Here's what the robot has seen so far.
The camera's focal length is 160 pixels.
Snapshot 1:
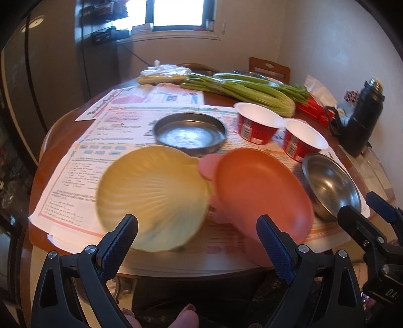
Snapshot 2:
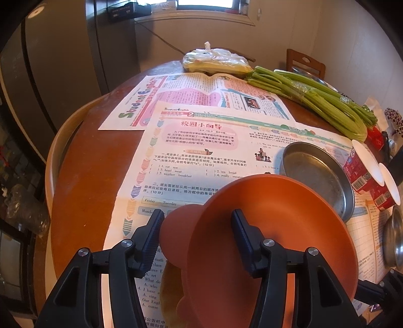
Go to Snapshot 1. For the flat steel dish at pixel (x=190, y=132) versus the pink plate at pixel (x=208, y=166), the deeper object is the flat steel dish.
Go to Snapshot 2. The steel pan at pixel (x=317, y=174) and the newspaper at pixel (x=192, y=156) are 19.3 centimeters apart.
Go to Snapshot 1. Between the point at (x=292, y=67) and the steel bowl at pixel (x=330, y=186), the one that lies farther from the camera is the point at (x=292, y=67).
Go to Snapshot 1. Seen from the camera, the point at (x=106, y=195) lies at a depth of 17.0 centimeters.
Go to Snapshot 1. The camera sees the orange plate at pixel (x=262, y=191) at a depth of 20.7 centimeters.
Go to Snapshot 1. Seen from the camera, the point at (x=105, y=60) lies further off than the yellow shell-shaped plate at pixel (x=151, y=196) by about 57.1 centimeters.
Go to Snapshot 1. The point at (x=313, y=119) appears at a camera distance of 46.4 centimeters.
